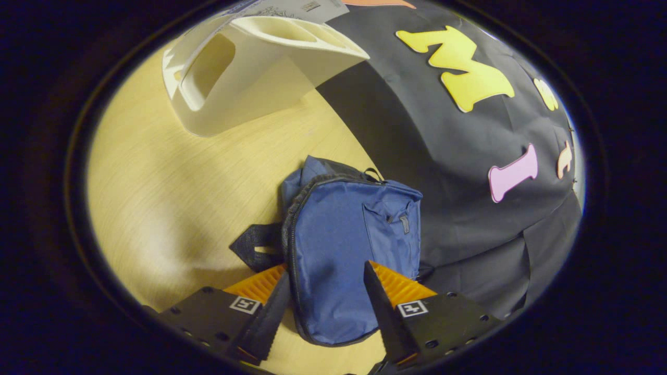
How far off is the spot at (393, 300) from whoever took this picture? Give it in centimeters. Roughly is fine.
It's 8 centimeters away.
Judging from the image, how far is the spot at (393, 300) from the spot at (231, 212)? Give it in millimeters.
approx 166 millimeters
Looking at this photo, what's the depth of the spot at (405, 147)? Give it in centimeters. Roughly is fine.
That's 47 centimeters.
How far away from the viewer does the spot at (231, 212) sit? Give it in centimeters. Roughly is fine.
Looks like 15 centimeters.
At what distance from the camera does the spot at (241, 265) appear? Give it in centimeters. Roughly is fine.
Depth: 14 centimeters.
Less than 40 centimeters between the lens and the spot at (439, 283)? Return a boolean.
False
